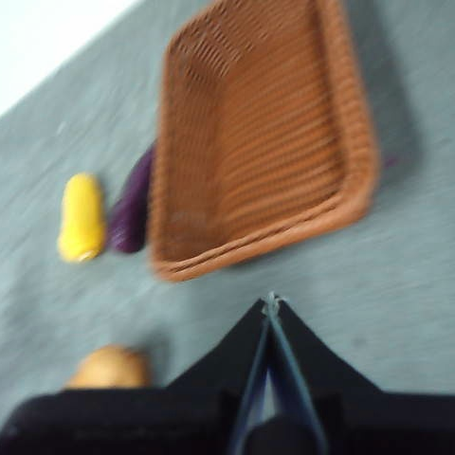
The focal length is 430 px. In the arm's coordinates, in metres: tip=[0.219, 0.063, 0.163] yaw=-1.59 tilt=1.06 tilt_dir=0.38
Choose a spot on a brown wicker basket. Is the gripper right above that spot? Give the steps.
Brown wicker basket: at (265, 165)
Spot straight below the gripper: (428, 396)
Error right in the picture ≈ -0.099 m
Error up in the picture ≈ 0.197 m
Picture right, in the arm's axes = (cos(yaw), sin(yaw)) = (cos(-1.59), sin(-1.59)) = (-0.019, -1.000)
Picture up, in the arm's axes = (-sin(yaw), cos(yaw)) = (1.000, -0.019)
Move = error right · picture right + error up · picture up = -0.099 · (-0.019, -1.000) + 0.197 · (1.000, -0.019) = (0.199, 0.095) m
New position = tip + move = (0.219, 0.063) + (0.199, 0.095) = (0.418, 0.158) m
Length of the move = √(0.199² + 0.095²) = 0.221 m
Lined up (within 0.02 m)? 0.221 ≥ 0.02, so no
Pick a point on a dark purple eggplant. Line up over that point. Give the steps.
Dark purple eggplant: at (129, 212)
Spot straight below the gripper: (428, 396)
Error right in the picture ≈ -0.255 m
Error up in the picture ≈ 0.193 m
Picture right, in the arm's axes = (cos(yaw), sin(yaw)) = (cos(-1.59), sin(-1.59)) = (-0.019, -1.000)
Picture up, in the arm's axes = (-sin(yaw), cos(yaw)) = (1.000, -0.019)
Move = error right · picture right + error up · picture up = -0.255 · (-0.019, -1.000) + 0.193 · (1.000, -0.019) = (0.198, 0.251) m
New position = tip + move = (0.219, 0.063) + (0.198, 0.251) = (0.417, 0.314) m
Length of the move = √(0.198² + 0.251²) = 0.320 m
Already lined up (within 0.02 m)? 0.320 ≥ 0.02, so no
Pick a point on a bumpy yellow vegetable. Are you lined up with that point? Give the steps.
Bumpy yellow vegetable: at (82, 223)
Spot straight below the gripper: (428, 396)
Error right in the picture ≈ -0.342 m
Error up in the picture ≈ 0.212 m
Picture right, in the arm's axes = (cos(yaw), sin(yaw)) = (cos(-1.59), sin(-1.59)) = (-0.019, -1.000)
Picture up, in the arm's axes = (-sin(yaw), cos(yaw)) = (1.000, -0.019)
Move = error right · picture right + error up · picture up = -0.342 · (-0.019, -1.000) + 0.212 · (1.000, -0.019) = (0.218, 0.338) m
New position = tip + move = (0.219, 0.063) + (0.218, 0.338) = (0.437, 0.401) m
Length of the move = √(0.218² + 0.338²) = 0.402 m
Lined up (within 0.02 m)? 0.402 ≥ 0.02, so no
